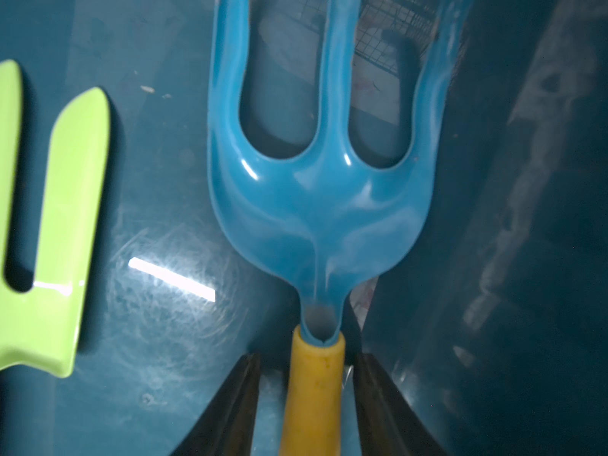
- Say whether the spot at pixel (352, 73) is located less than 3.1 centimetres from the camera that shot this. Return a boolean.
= False
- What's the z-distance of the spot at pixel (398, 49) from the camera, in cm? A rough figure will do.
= 8
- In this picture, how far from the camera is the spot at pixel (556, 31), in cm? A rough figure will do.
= 8
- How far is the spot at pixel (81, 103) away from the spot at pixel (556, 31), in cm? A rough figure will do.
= 14
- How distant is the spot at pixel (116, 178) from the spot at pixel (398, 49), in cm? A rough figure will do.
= 9
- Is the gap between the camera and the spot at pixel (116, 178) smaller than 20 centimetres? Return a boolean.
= True
